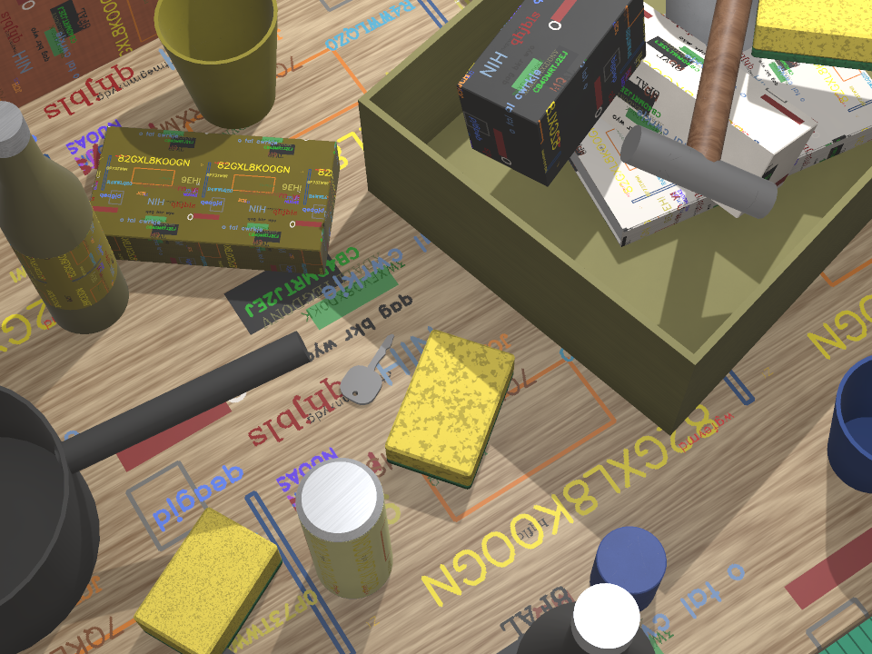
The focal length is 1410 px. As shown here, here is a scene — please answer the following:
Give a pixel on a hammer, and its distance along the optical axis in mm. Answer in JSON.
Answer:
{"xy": [708, 127], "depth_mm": 960}

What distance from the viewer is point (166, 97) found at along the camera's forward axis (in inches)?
44.62

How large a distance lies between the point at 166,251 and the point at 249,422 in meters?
0.147

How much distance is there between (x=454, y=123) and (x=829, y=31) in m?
0.293

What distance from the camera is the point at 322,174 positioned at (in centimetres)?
105.4

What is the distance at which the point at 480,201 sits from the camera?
95.3 centimetres

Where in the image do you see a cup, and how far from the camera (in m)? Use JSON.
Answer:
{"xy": [223, 37], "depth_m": 1.117}

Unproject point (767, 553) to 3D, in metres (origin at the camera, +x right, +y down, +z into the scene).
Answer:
(0.226, 0.154, 0.958)

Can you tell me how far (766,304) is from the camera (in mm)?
951

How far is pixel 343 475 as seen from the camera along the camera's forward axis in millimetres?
846

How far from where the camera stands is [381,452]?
995 millimetres

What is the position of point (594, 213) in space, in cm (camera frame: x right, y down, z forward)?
(12.1, -8.6, 107.5)

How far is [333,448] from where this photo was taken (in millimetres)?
997

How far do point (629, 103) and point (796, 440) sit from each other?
0.278 m

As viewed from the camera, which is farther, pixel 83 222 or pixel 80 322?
pixel 80 322

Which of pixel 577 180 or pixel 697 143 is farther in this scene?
pixel 577 180

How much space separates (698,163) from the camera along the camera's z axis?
3.113ft

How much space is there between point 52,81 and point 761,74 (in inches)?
25.30

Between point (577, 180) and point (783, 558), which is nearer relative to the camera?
point (783, 558)
